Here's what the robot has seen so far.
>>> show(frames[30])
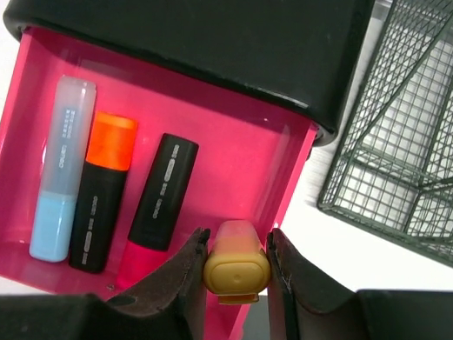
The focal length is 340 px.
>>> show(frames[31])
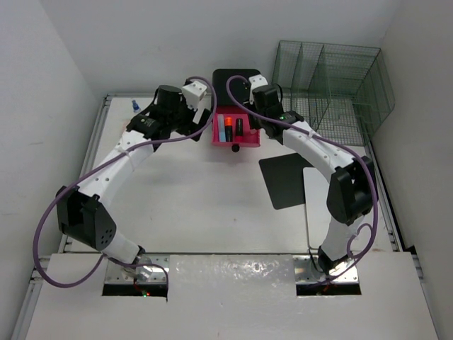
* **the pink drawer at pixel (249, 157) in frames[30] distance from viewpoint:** 8.6 in.
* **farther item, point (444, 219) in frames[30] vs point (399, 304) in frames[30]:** Point (444, 219) in frames[30].
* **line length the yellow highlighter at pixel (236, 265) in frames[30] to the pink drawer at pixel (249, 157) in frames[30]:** 4.7 in.
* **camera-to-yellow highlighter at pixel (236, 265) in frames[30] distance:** 4.3 in.
